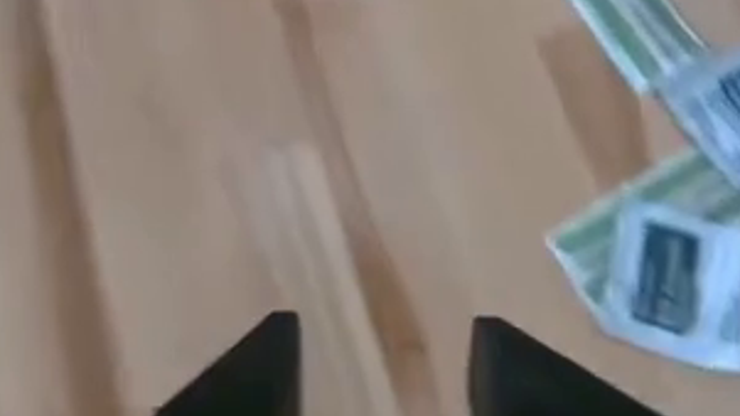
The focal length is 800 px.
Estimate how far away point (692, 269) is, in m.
0.278
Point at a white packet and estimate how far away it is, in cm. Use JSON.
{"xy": [689, 267], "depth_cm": 27.8}
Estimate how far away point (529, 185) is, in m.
0.291
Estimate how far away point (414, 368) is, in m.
0.271
